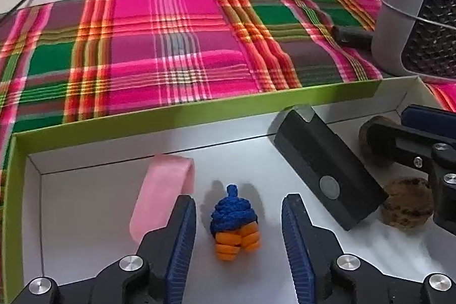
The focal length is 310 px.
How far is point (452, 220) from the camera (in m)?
0.08
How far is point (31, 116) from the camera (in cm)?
16.4
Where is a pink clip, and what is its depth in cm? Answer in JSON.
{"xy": [169, 176], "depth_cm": 12.9}
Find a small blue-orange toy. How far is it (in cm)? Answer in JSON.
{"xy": [233, 226], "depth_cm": 12.6}
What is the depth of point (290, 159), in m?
0.16
